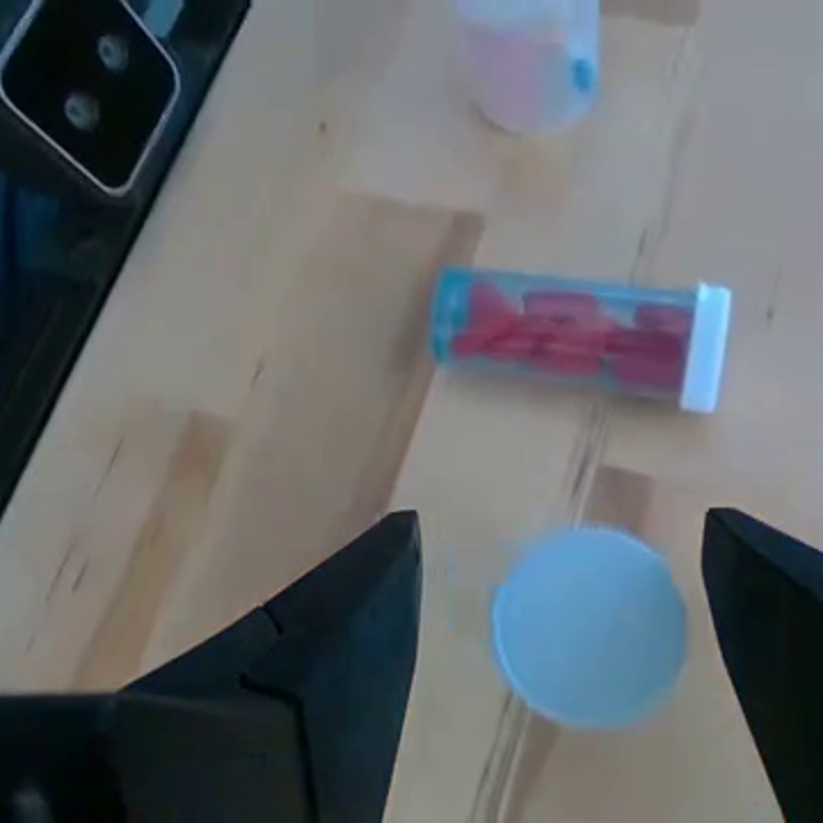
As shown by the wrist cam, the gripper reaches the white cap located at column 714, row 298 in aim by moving up.
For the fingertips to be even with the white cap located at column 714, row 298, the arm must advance 6 cm.
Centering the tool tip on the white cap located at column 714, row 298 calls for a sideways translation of 3 cm right.
